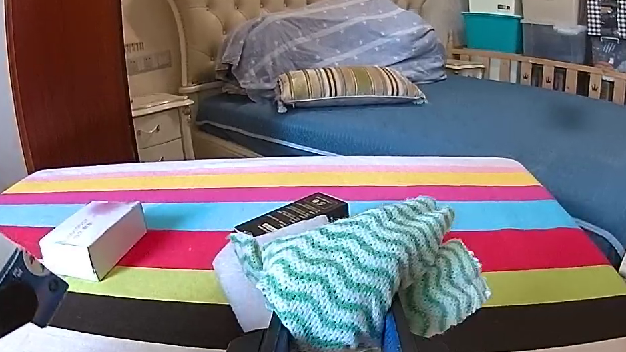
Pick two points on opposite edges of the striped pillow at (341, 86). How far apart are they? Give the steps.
Real span ~ 53.4 cm
Opposite edges: (275, 91), (411, 82)
Span in the image = sqrt((411 - 275)**2 + (91 - 82)**2) = 136 px
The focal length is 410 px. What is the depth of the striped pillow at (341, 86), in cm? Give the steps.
Depth = focal length * real span / span in the image = 410 * 53.4 / 136 = 161.0 cm
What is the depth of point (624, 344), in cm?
21.6
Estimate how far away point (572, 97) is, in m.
1.828
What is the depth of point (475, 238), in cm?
35.5
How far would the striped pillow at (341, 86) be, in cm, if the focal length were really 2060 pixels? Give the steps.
Depth = focal length * real span / span in the image = 2060 * 53.4 / 136 = 808.9 cm
